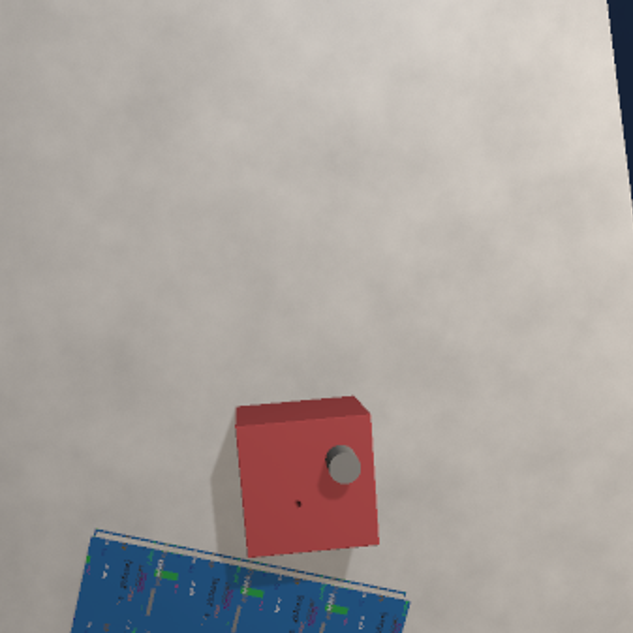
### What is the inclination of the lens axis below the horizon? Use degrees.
83

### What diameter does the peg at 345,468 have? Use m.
0.019

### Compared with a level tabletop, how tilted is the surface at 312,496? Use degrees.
0

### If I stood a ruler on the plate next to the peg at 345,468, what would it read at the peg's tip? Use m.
0.019

